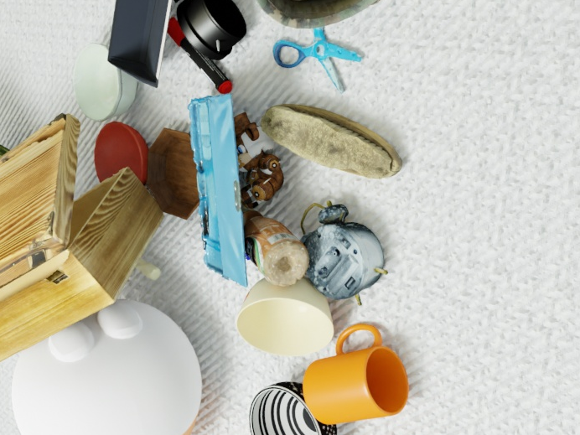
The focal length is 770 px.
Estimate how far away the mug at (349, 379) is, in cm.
90.2
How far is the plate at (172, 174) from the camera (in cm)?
110.1
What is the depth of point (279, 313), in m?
0.91
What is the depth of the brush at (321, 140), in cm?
89.9
